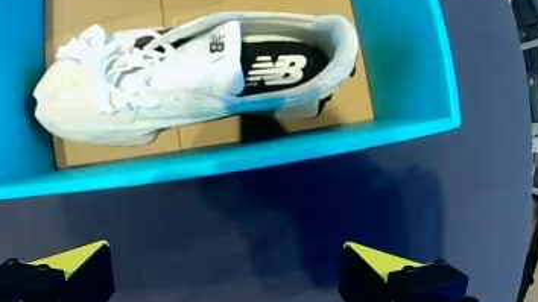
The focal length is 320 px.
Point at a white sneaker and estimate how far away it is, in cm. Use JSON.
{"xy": [117, 88], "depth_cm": 23.8}
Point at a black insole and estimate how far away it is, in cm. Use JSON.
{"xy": [275, 66], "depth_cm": 27.6}
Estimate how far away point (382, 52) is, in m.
0.288
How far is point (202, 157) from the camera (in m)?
0.211
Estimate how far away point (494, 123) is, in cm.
32.9
